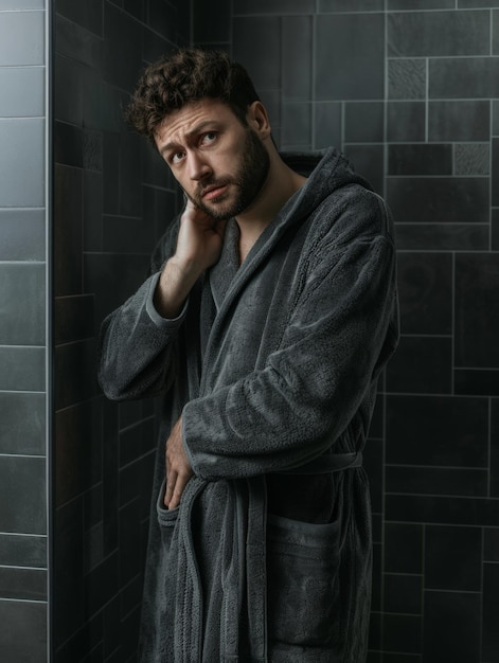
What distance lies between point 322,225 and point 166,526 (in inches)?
25.2

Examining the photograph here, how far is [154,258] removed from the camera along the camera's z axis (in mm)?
1928

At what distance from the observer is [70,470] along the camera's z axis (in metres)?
1.86

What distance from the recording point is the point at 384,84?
2463 mm

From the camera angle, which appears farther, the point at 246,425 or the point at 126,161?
the point at 126,161

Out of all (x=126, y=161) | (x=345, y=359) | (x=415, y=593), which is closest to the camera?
(x=345, y=359)

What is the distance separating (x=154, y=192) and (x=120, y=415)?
569 mm

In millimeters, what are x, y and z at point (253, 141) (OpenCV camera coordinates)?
(8, -337, 1670)

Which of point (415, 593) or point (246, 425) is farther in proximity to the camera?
point (415, 593)

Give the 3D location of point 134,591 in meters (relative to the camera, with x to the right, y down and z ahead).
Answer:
(-0.28, 0.63, 2.28)

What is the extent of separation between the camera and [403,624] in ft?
8.48

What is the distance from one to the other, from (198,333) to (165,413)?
0.60ft

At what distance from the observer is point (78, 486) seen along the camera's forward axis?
190cm

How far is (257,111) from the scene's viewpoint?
171cm

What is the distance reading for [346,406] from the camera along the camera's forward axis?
1.55 m

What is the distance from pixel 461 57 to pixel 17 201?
1.28m

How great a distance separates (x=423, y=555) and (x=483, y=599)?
20 cm

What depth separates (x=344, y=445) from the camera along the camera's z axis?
5.59ft

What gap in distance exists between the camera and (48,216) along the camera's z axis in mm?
1723

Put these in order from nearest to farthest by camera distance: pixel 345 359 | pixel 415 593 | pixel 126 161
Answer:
pixel 345 359 → pixel 126 161 → pixel 415 593

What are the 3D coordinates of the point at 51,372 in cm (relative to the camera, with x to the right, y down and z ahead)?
(-37, 8, 175)

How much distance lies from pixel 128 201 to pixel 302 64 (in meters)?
0.69

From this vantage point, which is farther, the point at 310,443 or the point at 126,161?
the point at 126,161
